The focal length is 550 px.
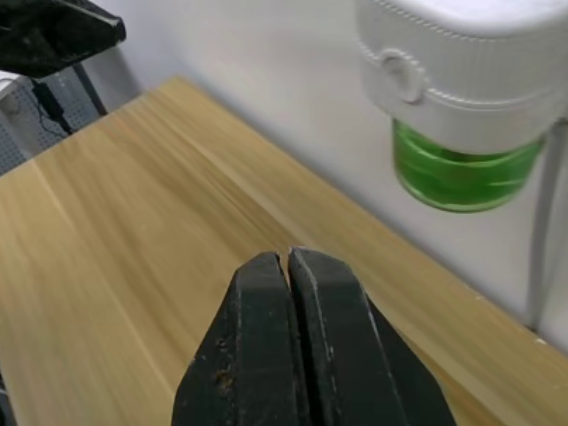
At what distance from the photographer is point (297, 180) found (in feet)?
1.606

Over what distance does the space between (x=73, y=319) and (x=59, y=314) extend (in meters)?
0.016

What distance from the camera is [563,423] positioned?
1.028 feet

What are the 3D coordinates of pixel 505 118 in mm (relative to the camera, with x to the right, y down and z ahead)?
(55, -23, 141)

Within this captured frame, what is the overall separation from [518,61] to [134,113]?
55.8 cm

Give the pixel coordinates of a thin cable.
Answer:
(541,227)

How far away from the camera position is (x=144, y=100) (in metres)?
0.644

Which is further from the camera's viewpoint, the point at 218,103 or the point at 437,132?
the point at 218,103

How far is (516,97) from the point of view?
0.442ft

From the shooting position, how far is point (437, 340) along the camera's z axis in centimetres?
35.5

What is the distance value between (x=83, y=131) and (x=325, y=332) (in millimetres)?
621

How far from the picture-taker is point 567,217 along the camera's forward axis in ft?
0.863

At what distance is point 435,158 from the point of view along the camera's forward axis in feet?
0.560

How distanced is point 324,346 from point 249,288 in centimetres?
1.5

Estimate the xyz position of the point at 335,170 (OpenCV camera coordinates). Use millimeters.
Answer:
(42, -34, 457)

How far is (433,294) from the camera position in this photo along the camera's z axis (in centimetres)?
38.4

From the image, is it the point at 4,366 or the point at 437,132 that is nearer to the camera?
the point at 437,132

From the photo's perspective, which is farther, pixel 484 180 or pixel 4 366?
pixel 4 366
